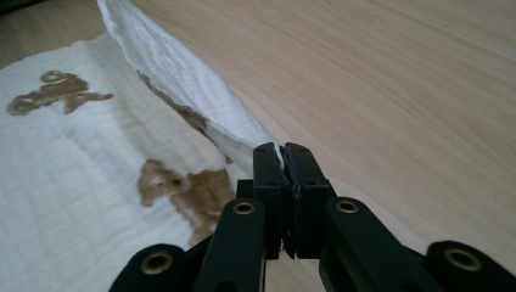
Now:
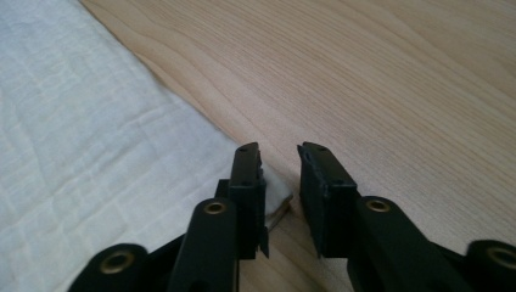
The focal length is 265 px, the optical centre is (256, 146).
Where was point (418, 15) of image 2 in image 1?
[413, 85]
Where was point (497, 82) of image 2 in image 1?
[464, 135]
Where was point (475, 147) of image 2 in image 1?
[448, 175]
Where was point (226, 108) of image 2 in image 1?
[284, 136]
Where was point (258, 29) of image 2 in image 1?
[303, 84]
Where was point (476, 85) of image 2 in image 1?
[451, 136]
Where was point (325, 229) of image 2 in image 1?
on the gripper
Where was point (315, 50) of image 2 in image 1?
[343, 102]
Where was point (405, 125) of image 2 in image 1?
[404, 158]
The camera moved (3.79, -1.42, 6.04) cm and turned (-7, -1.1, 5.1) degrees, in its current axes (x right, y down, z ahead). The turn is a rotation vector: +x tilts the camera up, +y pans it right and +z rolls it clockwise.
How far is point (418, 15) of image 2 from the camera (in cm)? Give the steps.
In image 1: (413, 85)
Lens distortion: small
Corrected for the turn = (413, 85) rotated by (7, 1.1, -5.1) degrees = (419, 34)
Disparity in y = 34 - 15 = 19 px
Pixels from centre = 34 - 146 = -112 px
Depth = (focal length * move down - pixels from centre * move ahead) / disparity = (265 * (-1.42) - (-112) * 6.04) / 19 = (-376.3 - (-676.48)) / 19 = 300.18 / 19 = 15.8 cm
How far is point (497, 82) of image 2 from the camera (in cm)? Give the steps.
In image 1: (464, 135)
Lens distortion: small
Corrected for the turn = (464, 135) rotated by (7, 1.1, -5.1) degrees = (473, 82)
Disparity in x = 473 - 497 = -24 px
Pixels from centre = 473 - 256 = 217 px
Depth = (focal length * move right - pixels from centre * move ahead) / disparity = (265 * 3.79 - 217 * 6.04) / (-24) = (1004.35 - 1310.68) / (-24) = -306.33 / (-24) = 12.8 cm
